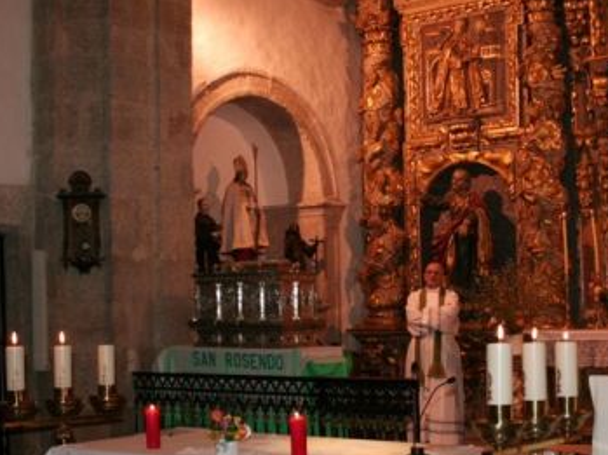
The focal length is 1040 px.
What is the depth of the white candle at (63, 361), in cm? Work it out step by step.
Endpoints: (61, 330), (61, 391)
True size ~ 29.7 cm
Size in pixels = 391 - 330 = 61 px
Distance from the camera = focal length * true size / size in pixels = 1040 * 29.7 / 61 = 506.4 cm
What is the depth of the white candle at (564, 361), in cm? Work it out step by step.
Endpoints: (566, 331), (567, 399)
True size ~ 26.0 cm
Size in pixels = sqrt((567 - 566)**2 + (399 - 331)**2) = 68 px
Distance from the camera = focal length * true size / size in pixels = 1040 * 26.0 / 68 = 397.6 cm
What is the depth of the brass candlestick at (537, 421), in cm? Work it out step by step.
Endpoints: (537, 401), (537, 442)
True size ~ 14.8 cm
Size in pixels = 442 - 401 = 41 px
Distance from the camera = focal length * true size / size in pixels = 1040 * 14.8 / 41 = 375.4 cm
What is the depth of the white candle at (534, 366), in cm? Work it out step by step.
Endpoints: (534, 328), (535, 403)
True size ~ 27.0 cm
Size in pixels = sqrt((535 - 534)**2 + (403 - 328)**2) = 75 px
Distance from the camera = focal length * true size / size in pixels = 1040 * 27.0 / 75 = 374.4 cm
